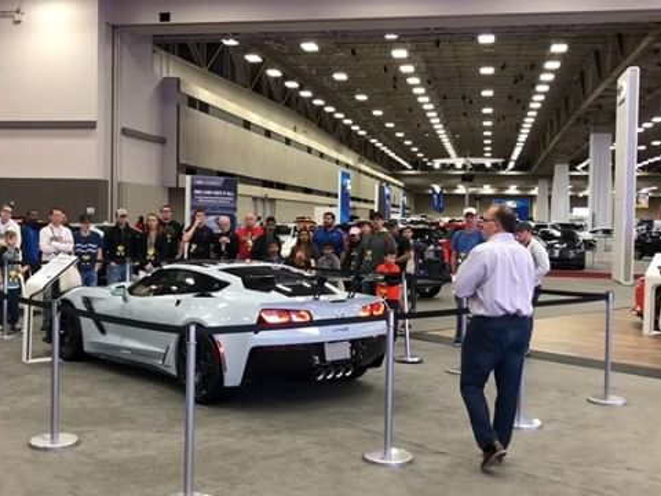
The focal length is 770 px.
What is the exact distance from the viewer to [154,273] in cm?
805

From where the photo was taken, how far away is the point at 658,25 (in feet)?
59.0

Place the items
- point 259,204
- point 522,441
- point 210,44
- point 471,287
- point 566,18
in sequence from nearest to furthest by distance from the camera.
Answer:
point 471,287, point 522,441, point 566,18, point 210,44, point 259,204

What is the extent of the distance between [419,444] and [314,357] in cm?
123

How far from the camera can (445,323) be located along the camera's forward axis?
12.5 metres

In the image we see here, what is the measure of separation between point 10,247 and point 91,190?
6035 mm

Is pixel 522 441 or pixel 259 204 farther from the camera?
pixel 259 204

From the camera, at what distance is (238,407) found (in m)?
6.79

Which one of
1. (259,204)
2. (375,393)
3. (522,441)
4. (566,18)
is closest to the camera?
(522,441)

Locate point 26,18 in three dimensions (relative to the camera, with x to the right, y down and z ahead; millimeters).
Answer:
(-6784, -5122, 17033)

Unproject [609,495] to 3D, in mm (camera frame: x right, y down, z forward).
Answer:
(1724, 1529, 4775)

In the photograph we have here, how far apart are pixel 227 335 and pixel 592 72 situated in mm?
22771

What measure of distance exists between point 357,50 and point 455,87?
24.8 feet

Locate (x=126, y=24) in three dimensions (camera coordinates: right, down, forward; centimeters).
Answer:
(-471, -515, 1758)

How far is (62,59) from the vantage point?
1708 cm

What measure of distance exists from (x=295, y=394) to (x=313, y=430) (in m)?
1.25

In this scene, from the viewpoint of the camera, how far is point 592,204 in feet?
121

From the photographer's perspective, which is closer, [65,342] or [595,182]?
[65,342]

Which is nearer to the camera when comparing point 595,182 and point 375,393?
point 375,393

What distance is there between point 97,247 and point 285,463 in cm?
743

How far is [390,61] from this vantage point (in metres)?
25.7

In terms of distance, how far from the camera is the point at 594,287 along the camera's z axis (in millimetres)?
20036

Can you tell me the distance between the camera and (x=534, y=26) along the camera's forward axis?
1752cm
